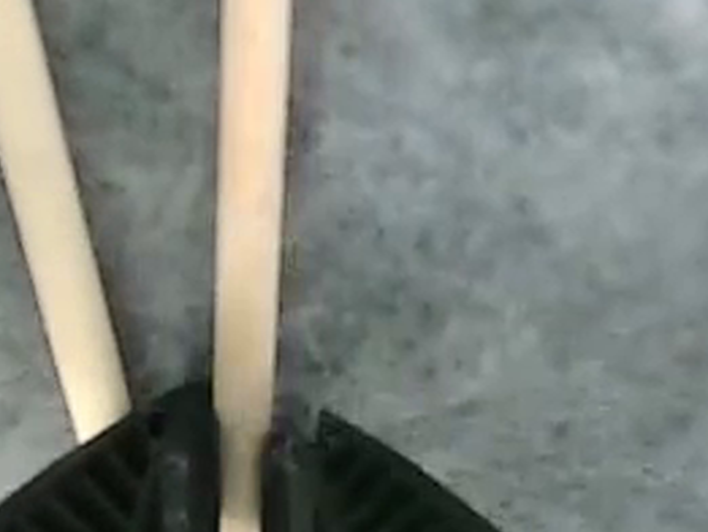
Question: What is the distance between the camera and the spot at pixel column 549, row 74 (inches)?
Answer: approximately 4.3 inches

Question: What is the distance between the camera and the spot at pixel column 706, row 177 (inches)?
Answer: approximately 4.4 inches

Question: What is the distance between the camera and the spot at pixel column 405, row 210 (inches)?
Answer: approximately 4.5 inches

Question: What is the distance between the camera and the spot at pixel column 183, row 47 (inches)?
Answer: approximately 4.3 inches

